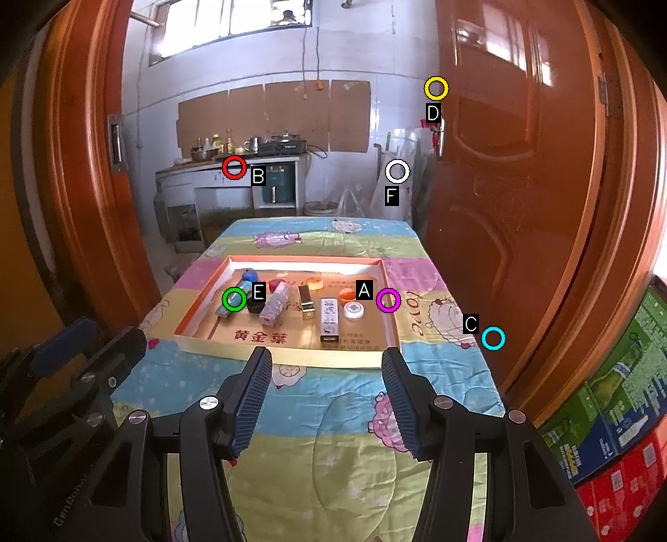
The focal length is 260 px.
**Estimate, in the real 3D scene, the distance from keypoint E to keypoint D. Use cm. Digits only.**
237.2

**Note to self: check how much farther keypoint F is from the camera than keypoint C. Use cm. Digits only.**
75.0

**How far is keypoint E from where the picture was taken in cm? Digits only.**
39.1

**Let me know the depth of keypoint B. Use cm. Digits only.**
161.1

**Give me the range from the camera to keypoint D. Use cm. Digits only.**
160.1

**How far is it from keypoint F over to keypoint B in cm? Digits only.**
111.6

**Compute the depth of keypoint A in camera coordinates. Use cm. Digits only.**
38.2

